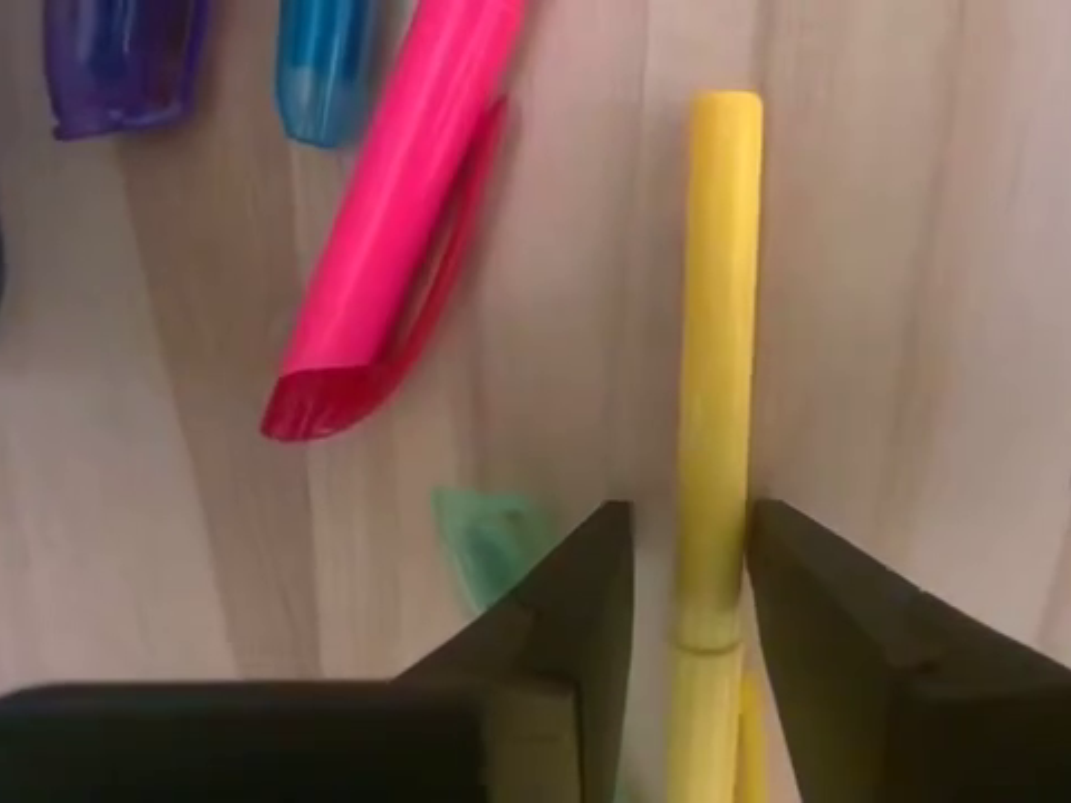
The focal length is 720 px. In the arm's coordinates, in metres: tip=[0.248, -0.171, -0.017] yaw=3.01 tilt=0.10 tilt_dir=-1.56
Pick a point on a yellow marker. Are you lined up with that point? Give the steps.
Yellow marker: at (717, 355)
Where the gripper would land: (699, 529)
Error right in the image ≈ 0.001 m
Error up in the image ≈ 0.028 m
Image right, in the arm's axes = (cos(yaw), sin(yaw)) = (cos(3.01), sin(3.01)) = (-0.991, 0.131)
Image up, in the arm's axes = (-sin(yaw), cos(yaw)) = (-0.131, -0.991)
Move = error right * image right + error up * image up = 0.001 * (-0.991, 0.131) + 0.028 * (-0.131, -0.991) = (-0.005, -0.028) m
New position = tip + move = (0.248, -0.171) + (-0.005, -0.028) = (0.243, -0.199) m
Distance to move = sqrt((-0.005)^2 + (-0.028)^2) = 0.028 m
Lined up (within 0.02 m)? 0.028 >= 0.02, so no
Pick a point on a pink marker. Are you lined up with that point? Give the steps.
Pink marker: at (404, 201)
Where the gripper would land: (699, 529)
Error right in the image ≈ -0.038 m
Error up in the image ≈ 0.048 m
Image right, in the arm's axes = (cos(yaw), sin(yaw)) = (cos(3.01), sin(3.01)) = (-0.991, 0.131)
Image up, in the arm's axes = (-sin(yaw), cos(yaw)) = (-0.131, -0.991)
Move = error right * image right + error up * image up = -0.038 * (-0.991, 0.131) + 0.048 * (-0.131, -0.991) = (0.031, -0.053) m
New position = tip + move = (0.248, -0.171) + (0.031, -0.053) = (0.279, -0.224) m
Distance to move = sqrt(0.031^2 + (-0.053)^2) = 0.061 m
Lined up (within 0.02 m)? 0.061 >= 0.02, so no
